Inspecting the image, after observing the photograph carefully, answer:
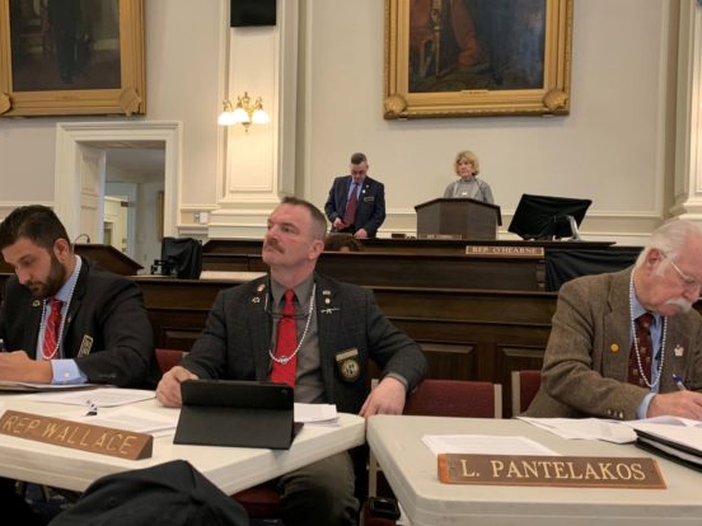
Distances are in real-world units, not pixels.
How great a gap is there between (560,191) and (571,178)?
20 cm

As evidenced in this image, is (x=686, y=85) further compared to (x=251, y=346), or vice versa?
(x=686, y=85)

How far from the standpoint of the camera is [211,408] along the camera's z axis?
1367mm

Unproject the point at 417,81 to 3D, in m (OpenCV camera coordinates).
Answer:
(0.83, -2.26, 8.35)

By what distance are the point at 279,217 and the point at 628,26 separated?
711 cm

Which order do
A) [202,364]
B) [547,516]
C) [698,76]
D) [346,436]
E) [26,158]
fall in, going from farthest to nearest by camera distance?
1. [26,158]
2. [698,76]
3. [202,364]
4. [346,436]
5. [547,516]

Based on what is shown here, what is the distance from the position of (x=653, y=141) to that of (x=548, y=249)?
11.8 ft

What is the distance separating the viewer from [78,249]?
258 inches

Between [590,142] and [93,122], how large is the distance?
6355 mm

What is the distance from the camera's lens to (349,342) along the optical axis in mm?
2263

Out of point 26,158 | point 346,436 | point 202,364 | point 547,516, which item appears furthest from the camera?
point 26,158

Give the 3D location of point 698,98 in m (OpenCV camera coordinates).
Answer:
(3.70, -1.75, 7.13)

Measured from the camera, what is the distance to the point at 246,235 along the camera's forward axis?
7913mm

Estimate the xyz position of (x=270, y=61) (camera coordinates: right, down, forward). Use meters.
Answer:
(-0.97, -2.42, 8.04)

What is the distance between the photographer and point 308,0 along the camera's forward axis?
863 centimetres

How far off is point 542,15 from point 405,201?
2742 millimetres

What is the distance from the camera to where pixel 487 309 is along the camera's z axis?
328 centimetres

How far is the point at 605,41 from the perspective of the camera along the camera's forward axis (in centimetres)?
801

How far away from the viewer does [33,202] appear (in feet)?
29.1

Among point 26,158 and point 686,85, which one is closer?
point 686,85

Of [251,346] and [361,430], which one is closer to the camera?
[361,430]

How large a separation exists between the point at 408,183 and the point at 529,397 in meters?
6.46

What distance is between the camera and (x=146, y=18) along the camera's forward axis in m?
8.68
